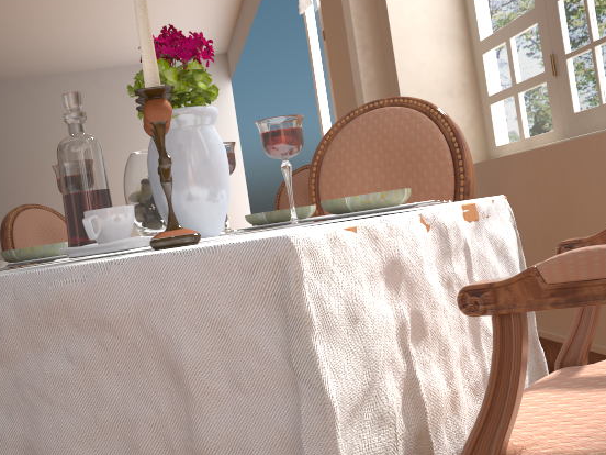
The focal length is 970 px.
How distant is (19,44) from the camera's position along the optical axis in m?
15.3

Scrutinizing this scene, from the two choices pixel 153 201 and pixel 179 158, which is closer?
pixel 179 158

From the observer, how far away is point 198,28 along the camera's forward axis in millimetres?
15983

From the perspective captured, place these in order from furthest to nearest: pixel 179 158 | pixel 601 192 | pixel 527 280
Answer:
pixel 601 192 > pixel 179 158 > pixel 527 280

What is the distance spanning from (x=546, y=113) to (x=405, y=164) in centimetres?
160

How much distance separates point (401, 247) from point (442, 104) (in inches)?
128

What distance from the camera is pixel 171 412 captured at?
3.00ft

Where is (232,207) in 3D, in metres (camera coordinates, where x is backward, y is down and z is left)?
(-18.68, -0.39, 1.35)

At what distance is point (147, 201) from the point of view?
54.5 inches

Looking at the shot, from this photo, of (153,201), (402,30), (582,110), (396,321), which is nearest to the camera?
(396,321)

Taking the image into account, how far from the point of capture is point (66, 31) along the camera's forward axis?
48.6 feet

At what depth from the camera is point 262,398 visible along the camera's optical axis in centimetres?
87

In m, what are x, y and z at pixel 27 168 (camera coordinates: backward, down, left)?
(-18.19, -1.09, 5.11)

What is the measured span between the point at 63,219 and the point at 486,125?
6.49 ft

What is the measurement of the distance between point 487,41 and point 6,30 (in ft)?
37.9

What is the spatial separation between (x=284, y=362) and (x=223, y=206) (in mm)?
478

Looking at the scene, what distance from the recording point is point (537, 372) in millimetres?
1527

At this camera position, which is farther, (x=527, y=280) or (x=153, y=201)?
(x=153, y=201)

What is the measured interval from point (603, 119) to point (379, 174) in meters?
1.23

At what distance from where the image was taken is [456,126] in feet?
6.91

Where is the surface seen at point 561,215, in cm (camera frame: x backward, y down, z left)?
(-316, -4, -84)

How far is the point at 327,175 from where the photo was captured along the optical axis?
7.25ft
